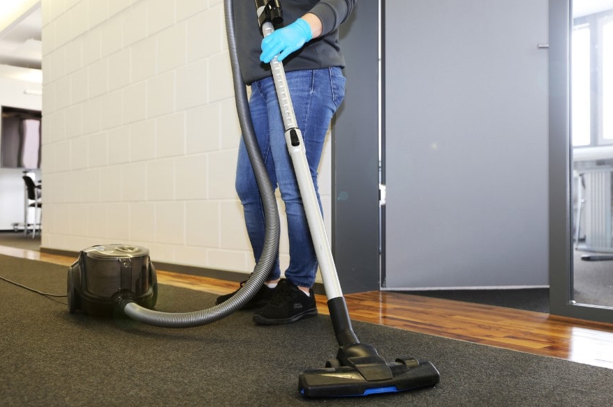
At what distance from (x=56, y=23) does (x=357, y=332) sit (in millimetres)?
3568

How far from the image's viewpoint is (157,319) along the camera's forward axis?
48.6 inches

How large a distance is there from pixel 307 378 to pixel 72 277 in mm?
914

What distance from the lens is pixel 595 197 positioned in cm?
162

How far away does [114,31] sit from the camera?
3260mm

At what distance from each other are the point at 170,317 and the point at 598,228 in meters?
1.24

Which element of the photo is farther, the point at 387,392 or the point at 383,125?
the point at 383,125

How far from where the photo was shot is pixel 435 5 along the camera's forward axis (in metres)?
2.25

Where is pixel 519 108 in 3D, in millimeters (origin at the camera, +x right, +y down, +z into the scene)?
(872, -391, 2265)

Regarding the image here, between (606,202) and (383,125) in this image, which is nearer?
(606,202)

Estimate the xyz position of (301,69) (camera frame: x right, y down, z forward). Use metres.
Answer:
(-0.01, -0.33, 1.38)

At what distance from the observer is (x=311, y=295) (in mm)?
1522

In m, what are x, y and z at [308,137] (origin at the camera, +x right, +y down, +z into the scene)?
(0.00, -0.16, 1.39)

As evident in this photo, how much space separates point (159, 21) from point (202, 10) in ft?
1.33

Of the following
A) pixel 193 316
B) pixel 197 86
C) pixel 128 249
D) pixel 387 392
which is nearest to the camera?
pixel 387 392

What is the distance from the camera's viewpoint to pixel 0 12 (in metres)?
5.27

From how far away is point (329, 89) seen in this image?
1.40m

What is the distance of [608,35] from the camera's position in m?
1.53

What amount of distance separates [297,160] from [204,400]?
18.3 inches

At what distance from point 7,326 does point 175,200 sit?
4.77 feet

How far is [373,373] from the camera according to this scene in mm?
870

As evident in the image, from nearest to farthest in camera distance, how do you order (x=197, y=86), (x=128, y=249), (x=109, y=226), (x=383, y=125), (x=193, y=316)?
1. (x=193, y=316)
2. (x=128, y=249)
3. (x=383, y=125)
4. (x=197, y=86)
5. (x=109, y=226)

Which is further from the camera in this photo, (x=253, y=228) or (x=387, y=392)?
(x=253, y=228)
